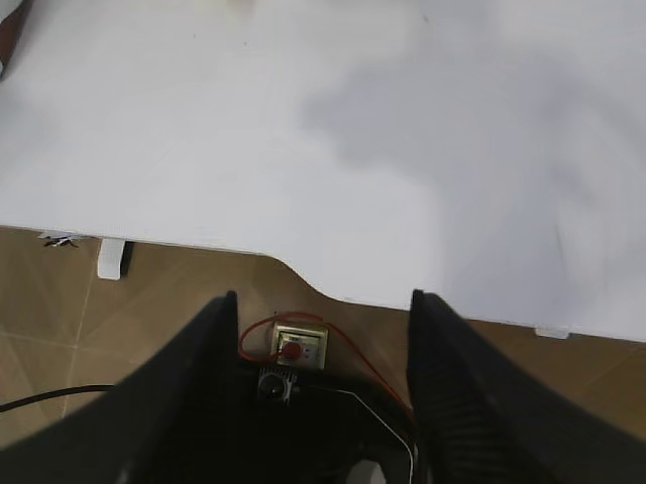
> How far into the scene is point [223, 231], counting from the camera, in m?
0.349 metres
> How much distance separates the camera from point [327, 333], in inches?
40.7 inches
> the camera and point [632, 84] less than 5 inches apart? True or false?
false
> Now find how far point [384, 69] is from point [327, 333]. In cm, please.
76.8 centimetres
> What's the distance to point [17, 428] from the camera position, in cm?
117.5 centimetres
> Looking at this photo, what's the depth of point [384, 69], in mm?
345 millimetres
